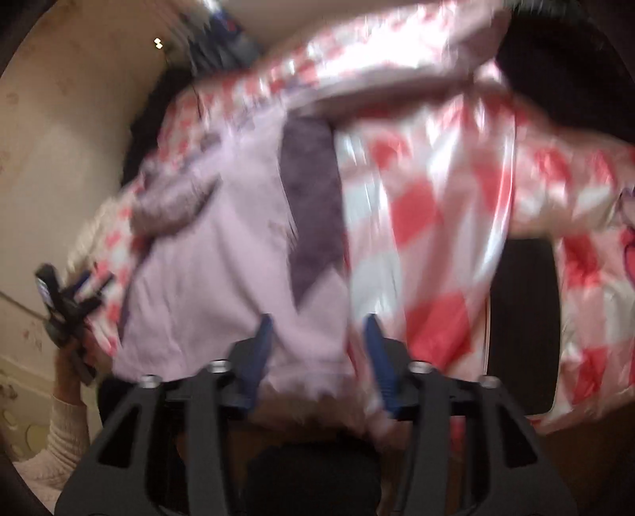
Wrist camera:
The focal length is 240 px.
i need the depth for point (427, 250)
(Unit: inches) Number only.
7.1
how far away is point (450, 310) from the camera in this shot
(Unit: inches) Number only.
6.0
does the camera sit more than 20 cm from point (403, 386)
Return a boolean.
false
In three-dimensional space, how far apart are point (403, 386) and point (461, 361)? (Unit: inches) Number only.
4.2
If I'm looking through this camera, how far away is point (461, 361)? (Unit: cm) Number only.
14.1
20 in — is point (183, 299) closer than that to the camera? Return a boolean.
true
